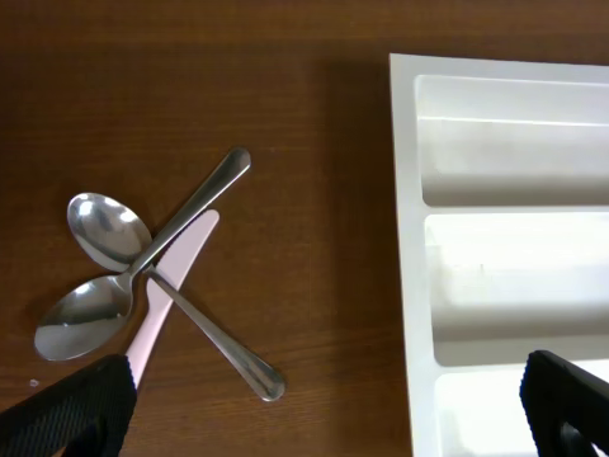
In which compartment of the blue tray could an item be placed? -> The tray is white, not blue.
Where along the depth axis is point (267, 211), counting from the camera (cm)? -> 31.3 cm
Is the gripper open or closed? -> The gripper is open, with its two dark fingers set wide apart.
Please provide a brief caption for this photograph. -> Several utensils lie on a dark wooden surface beside a white compartmented tray.
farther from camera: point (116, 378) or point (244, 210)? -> point (244, 210)
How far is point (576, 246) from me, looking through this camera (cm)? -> 31.6 cm
